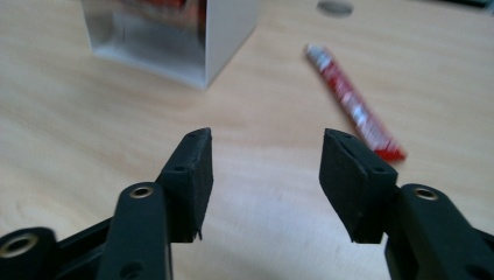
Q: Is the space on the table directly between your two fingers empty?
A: Yes, it's empty.
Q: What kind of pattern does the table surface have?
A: The table has a pale wood-grain pattern.
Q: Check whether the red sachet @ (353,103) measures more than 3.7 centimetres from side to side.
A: nope
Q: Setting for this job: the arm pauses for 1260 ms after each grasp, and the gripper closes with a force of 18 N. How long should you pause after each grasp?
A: You should pause for 1260 ms after each grasp.
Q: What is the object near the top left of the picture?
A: It is a white box or tray with something reddish inside.
